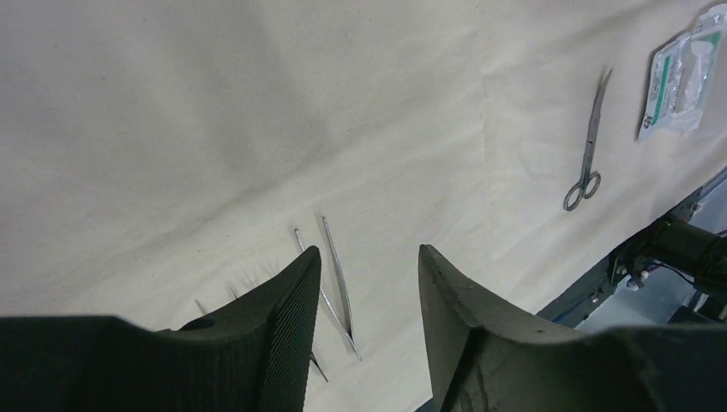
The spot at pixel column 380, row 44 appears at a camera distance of 18.4 centimetres.
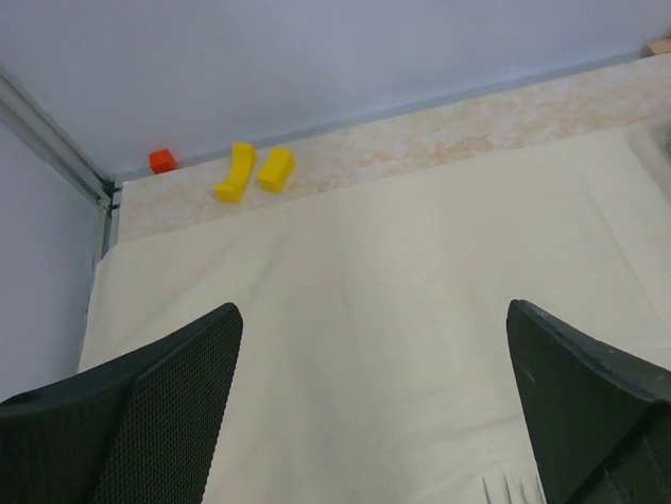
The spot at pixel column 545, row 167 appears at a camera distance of 51.7 centimetres.
